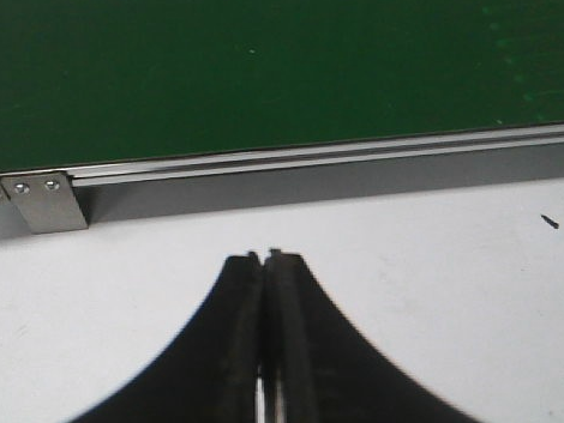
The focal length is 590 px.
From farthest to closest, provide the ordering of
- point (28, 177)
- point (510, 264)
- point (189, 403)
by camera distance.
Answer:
point (510, 264) > point (28, 177) > point (189, 403)

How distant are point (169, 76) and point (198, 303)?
13.7 centimetres

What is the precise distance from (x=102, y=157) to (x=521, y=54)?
0.263m

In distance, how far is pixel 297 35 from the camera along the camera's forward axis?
366 millimetres

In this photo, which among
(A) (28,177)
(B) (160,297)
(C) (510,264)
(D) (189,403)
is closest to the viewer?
(D) (189,403)

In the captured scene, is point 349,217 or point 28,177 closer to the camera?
point 28,177

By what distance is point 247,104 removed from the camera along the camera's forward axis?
1.111 feet

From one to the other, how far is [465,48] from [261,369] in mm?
317

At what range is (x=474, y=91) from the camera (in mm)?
354

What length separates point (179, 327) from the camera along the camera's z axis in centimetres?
35.0

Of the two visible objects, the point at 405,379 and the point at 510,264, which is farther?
the point at 510,264

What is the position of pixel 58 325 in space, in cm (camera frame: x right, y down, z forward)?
(-12.9, 6.5, 34.4)

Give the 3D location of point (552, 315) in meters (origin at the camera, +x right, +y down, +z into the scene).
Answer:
(0.162, 0.062, 0.369)

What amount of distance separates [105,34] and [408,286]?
9.63 inches

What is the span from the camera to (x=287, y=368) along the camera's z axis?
0.081m

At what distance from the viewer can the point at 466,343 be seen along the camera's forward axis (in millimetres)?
357

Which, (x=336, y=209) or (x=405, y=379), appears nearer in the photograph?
(x=405, y=379)

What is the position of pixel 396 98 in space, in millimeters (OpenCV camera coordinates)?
(68, -67, 347)

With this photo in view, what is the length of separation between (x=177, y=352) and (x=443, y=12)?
35.7 cm

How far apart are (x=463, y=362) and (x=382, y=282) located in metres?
0.063

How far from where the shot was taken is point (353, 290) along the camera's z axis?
14.44 inches

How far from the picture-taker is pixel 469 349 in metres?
0.356

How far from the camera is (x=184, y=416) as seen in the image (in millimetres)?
67
